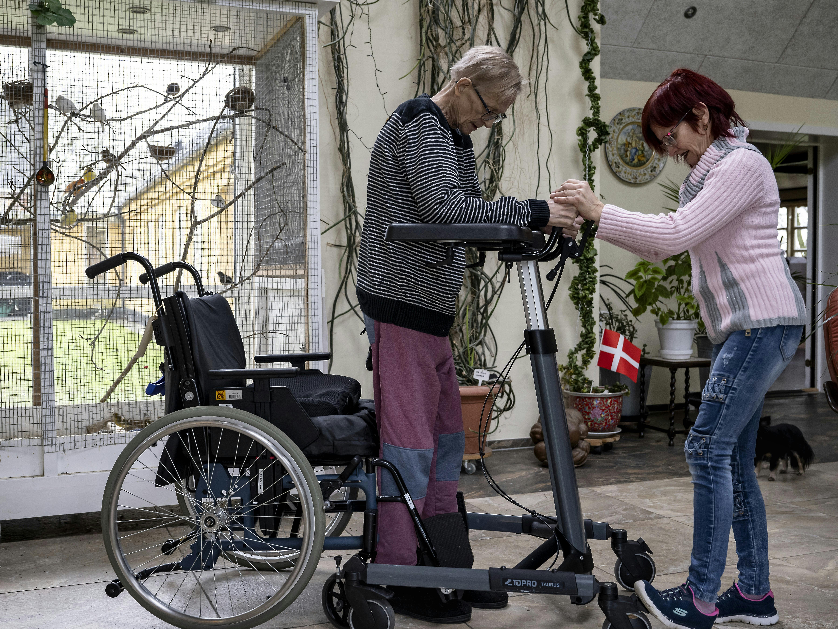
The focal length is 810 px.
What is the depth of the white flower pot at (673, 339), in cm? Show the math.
Edge pixels: (655, 325), (697, 325)
Actual span ≈ 23.6 cm
Span in the image = 697 - 655 = 42 px
Distance from the camera = focal length * actual span / span in the image = 810 * 23.6 / 42 = 455.1 cm
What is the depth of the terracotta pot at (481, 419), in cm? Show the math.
Edge pixels: (475, 385), (477, 453)
Actual span ≈ 30.7 cm
Span in the image = sqrt((477 - 475)^2 + (453 - 385)^2) = 68 px
Distance from the camera = focal length * actual span / span in the image = 810 * 30.7 / 68 = 365.7 cm
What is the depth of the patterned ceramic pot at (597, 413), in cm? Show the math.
Edge pixels: (562, 393), (625, 394)
Actual span ≈ 31.2 cm
Span in the image = sqrt((625 - 562)^2 + (394 - 393)^2) = 63 px
Distance from the camera = focal length * actual span / span in the image = 810 * 31.2 / 63 = 401.1 cm
